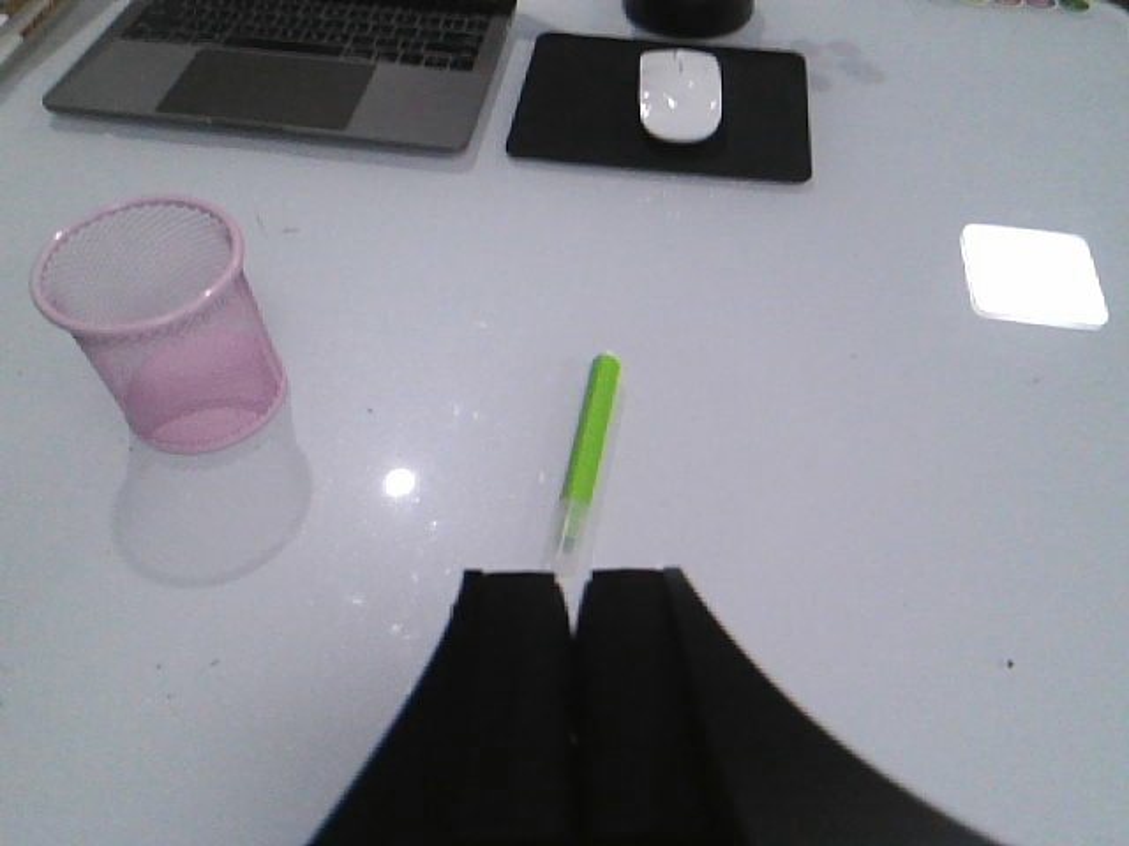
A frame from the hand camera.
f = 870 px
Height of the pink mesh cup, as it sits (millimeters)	100
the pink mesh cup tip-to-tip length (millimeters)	122
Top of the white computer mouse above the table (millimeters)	24
